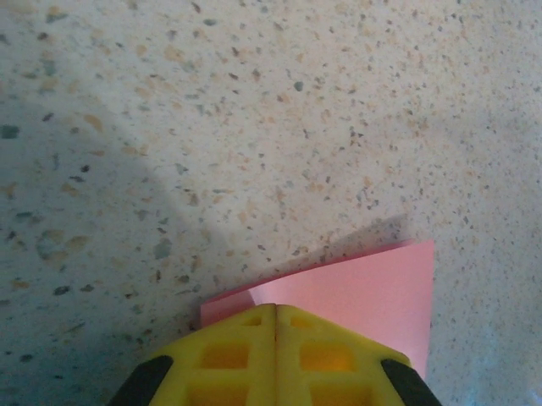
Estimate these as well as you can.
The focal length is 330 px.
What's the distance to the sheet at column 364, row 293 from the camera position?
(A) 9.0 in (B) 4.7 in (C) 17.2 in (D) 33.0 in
(B)
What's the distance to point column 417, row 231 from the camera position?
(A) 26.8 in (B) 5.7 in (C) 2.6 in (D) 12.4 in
(B)
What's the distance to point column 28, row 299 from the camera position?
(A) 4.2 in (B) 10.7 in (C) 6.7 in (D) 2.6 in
(D)
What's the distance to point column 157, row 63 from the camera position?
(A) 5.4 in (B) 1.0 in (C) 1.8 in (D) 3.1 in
(D)
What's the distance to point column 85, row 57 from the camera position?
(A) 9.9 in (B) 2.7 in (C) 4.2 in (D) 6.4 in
(B)
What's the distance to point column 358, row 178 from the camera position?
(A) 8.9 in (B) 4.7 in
(B)
